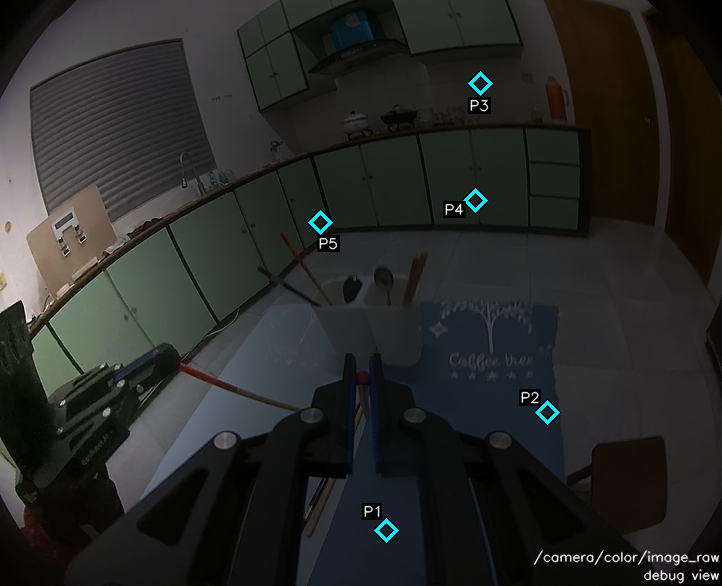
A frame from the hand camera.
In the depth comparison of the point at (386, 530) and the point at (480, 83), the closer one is the point at (386, 530).
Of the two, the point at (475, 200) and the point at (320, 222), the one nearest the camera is the point at (475, 200).
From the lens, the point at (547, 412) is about 278 mm away.
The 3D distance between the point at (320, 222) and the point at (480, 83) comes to 1833 mm.
